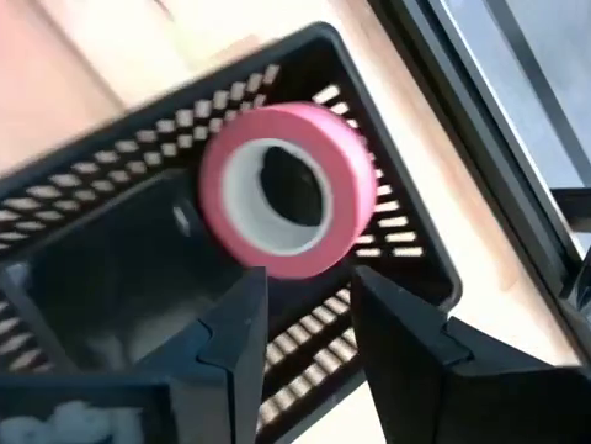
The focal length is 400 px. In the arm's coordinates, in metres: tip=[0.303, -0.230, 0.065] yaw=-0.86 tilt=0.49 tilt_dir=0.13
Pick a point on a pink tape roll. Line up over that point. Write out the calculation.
Pink tape roll: at (297, 250)
Spot straight below the gripper: (279, 275)
Gap right in the image ≈ 0.005 m
Gap up in the image ≈ 0.009 m
Image right, in the arm's axes = (cos(yaw), sin(yaw)) = (cos(-0.86), sin(-0.86)) = (0.652, -0.758)
Image up, in the arm's axes = (-sin(yaw), cos(yaw)) = (0.758, 0.652)
Move = gap right × image right + gap up × image up = 0.005 × (0.652, -0.758) + 0.009 × (0.758, 0.652) = (0.010, 0.002) m
Target = tip + move = (0.303, -0.230) + (0.010, 0.002) = (0.313, -0.228) m
Length of the move = √(0.010² + 0.002²) = 0.010 m
Lined up to begin with (within 0.02 m)? 0.010 < 0.02, so yes
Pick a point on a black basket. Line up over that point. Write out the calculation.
Black basket: at (80, 236)
Spot straight below the gripper: (279, 275)
Gap right in the image ≈ -0.073 m
Gap up in the image ≈ 0.014 m
Image right, in the arm's axes = (cos(yaw), sin(yaw)) = (cos(-0.86), sin(-0.86)) = (0.652, -0.758)
Image up, in the arm's axes = (-sin(yaw), cos(yaw)) = (0.758, 0.652)
Move = gap right × image right + gap up × image up = -0.073 × (0.652, -0.758) + 0.014 × (0.758, 0.652) = (-0.037, 0.064) m
Target = tip + move = (0.303, -0.230) + (-0.037, 0.064) = (0.266, -0.166) m
Length of the move = √((-0.037)² + 0.064²) = 0.074 m
Lined up to begin with (within 0.02 m)? 0.074 ≥ 0.02, so no
